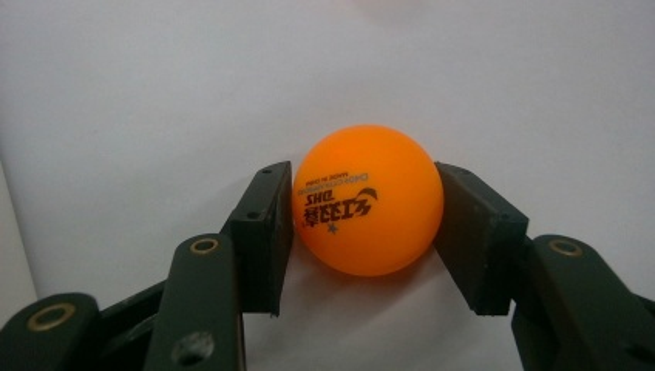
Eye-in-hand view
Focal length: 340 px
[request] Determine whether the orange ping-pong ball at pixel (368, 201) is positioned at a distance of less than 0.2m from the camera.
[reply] Yep
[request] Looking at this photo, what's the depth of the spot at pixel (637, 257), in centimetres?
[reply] 10.5cm
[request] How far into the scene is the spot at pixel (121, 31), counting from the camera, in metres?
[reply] 0.152m
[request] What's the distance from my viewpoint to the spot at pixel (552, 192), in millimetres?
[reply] 116mm
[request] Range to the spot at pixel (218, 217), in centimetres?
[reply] 11.1cm
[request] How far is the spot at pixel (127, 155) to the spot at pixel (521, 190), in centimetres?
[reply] 14.1cm
